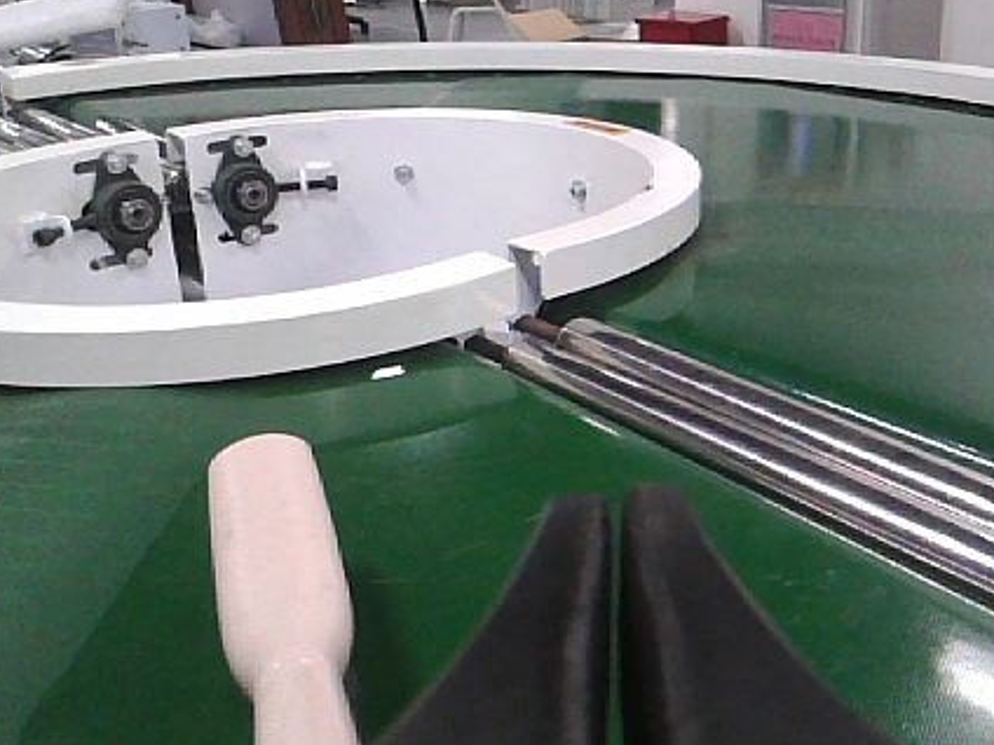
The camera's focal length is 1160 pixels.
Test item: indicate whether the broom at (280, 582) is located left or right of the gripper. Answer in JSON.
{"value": "left"}
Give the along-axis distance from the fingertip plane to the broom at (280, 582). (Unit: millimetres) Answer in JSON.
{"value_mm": 200}
